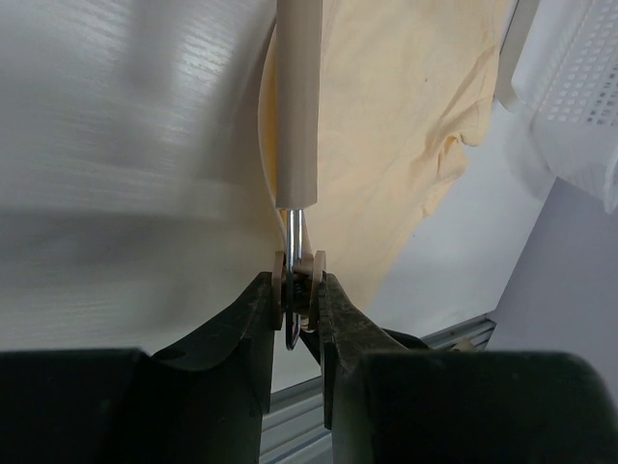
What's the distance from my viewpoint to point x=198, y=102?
167 mm.

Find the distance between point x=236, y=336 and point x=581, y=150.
510 mm.

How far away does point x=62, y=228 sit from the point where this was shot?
149 mm.

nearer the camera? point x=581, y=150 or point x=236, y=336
Point x=236, y=336.

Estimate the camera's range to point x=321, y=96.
214 mm.

